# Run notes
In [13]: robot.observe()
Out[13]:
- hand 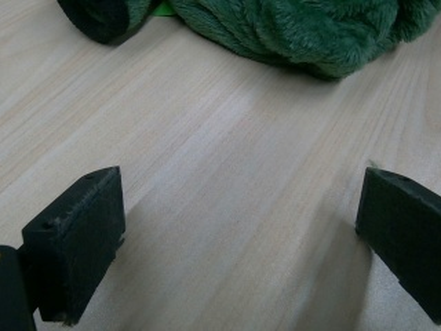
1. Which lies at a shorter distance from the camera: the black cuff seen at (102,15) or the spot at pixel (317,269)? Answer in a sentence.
The spot at pixel (317,269) is nearer the lens.
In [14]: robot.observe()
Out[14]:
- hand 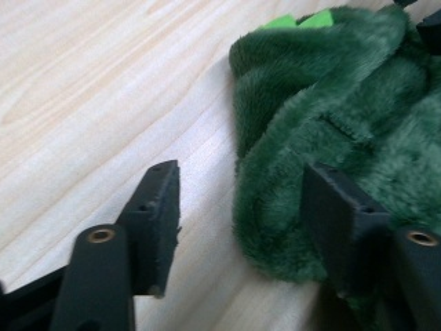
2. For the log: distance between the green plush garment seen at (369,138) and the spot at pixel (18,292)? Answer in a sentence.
It comes to 13.5 cm.
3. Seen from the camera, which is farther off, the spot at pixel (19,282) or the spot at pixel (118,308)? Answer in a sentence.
The spot at pixel (19,282), it's more distant.
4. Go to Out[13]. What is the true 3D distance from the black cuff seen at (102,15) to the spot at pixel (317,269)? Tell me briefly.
Straight line: 13.6 cm.
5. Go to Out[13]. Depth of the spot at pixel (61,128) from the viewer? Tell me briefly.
Estimated at 12.1 cm.
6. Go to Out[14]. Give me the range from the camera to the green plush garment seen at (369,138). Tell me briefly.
Roughly 13.2 cm from the viewpoint.
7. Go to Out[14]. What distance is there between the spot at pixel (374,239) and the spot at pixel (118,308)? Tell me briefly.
approx 5.7 cm
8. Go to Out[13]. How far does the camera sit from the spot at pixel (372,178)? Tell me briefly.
8.3 cm from the camera.
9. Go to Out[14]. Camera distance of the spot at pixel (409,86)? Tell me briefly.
Maybe 14.2 cm.
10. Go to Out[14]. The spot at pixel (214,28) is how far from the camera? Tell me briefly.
17.7 cm, roughly.
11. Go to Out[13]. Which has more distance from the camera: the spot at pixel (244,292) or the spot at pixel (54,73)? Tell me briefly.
the spot at pixel (54,73)
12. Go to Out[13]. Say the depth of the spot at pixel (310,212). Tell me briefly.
10.6 cm.
